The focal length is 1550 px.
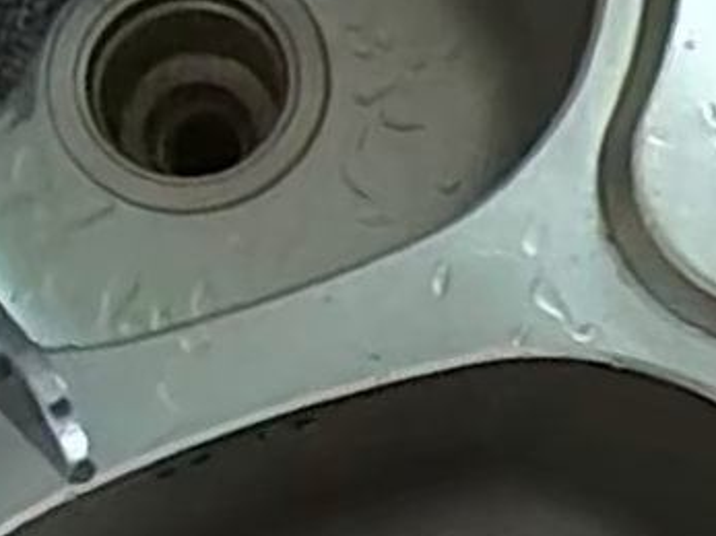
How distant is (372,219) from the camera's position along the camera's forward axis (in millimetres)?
595

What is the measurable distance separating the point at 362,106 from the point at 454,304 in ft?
0.683

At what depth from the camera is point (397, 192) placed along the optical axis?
59.6 centimetres

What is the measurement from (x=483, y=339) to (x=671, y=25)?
9.9 cm

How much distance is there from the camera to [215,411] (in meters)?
0.409

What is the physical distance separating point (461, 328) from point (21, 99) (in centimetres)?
26.1

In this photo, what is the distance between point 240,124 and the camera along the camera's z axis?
68.3 centimetres

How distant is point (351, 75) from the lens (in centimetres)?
61.3

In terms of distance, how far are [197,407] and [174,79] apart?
0.295 metres

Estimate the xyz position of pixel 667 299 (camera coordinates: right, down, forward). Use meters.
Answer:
(0.082, 0.009, 0.414)

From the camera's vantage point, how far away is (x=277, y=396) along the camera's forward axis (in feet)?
1.344

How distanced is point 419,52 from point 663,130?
0.687 ft

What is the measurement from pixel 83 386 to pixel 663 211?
0.519 feet

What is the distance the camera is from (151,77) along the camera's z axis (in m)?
0.673

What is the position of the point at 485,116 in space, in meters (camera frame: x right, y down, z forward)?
(0.049, -0.058, 0.593)

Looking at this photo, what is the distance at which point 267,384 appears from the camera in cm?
41.0

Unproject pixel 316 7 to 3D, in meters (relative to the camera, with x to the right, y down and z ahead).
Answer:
(-0.017, -0.104, 0.622)

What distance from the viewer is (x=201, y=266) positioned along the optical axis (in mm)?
585
